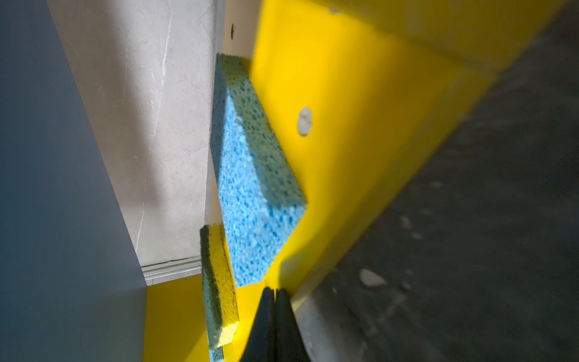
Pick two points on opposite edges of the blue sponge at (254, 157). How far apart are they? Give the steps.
Actual span ≈ 11.7 cm
Opposite edges: (236, 57), (273, 260)
Span in the image = sqrt((273 - 236)^2 + (260 - 57)^2) = 206 px
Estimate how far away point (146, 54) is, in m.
0.31
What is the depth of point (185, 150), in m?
0.45
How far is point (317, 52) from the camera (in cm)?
6.3
